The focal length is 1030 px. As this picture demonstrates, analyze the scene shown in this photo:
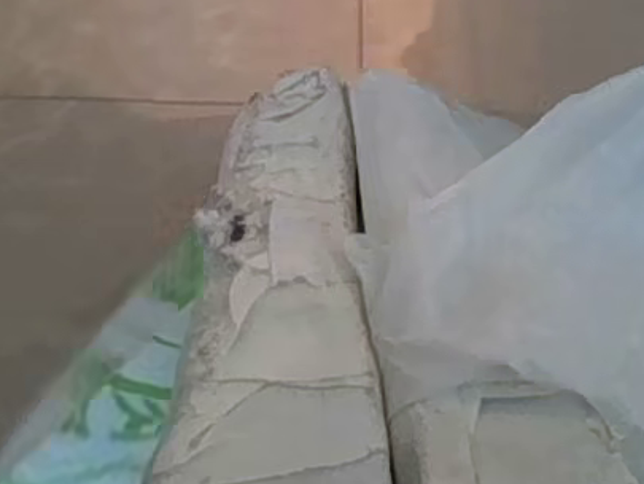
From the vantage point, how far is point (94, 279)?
893 mm

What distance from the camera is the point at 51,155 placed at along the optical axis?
98.4cm

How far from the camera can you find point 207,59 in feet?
3.528

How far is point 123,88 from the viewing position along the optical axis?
1046mm

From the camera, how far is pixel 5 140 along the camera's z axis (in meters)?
0.994

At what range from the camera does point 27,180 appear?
3.156ft

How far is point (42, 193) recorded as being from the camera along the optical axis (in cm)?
95.4
